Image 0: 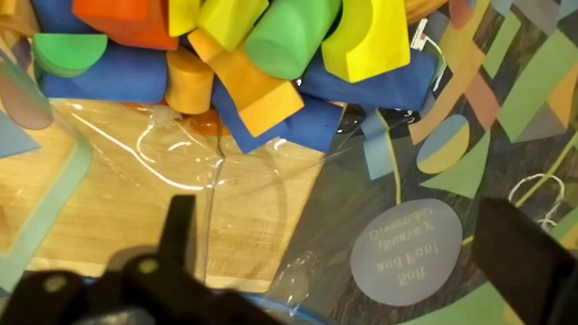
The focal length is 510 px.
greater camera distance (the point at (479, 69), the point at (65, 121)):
point at (479, 69)
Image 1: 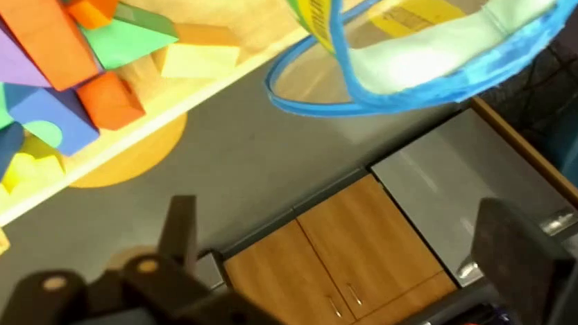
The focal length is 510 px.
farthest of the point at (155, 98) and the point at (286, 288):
point at (286, 288)
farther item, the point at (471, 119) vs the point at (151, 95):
point at (471, 119)
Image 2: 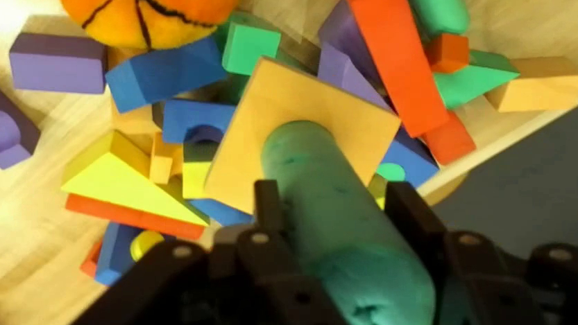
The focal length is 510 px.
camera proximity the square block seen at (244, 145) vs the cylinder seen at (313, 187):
cylinder
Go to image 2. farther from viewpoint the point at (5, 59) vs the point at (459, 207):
point at (459, 207)
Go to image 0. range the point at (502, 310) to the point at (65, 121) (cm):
22
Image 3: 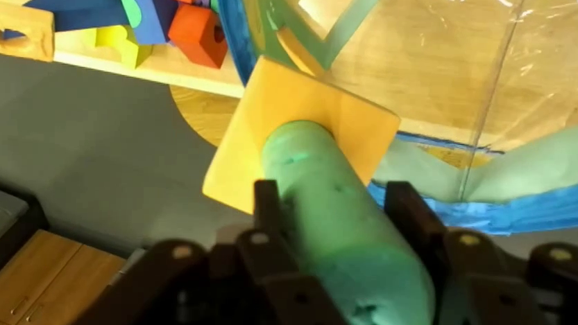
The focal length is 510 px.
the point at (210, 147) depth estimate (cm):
200
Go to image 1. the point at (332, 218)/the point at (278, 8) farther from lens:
point at (332, 218)
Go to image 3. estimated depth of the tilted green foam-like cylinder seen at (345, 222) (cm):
14
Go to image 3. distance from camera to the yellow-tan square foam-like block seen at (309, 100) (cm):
22
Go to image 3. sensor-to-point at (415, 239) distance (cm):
15
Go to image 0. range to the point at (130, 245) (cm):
47
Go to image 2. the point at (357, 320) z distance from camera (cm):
13
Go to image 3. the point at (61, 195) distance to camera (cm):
258
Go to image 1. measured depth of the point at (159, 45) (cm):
45
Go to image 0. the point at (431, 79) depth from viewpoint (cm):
34
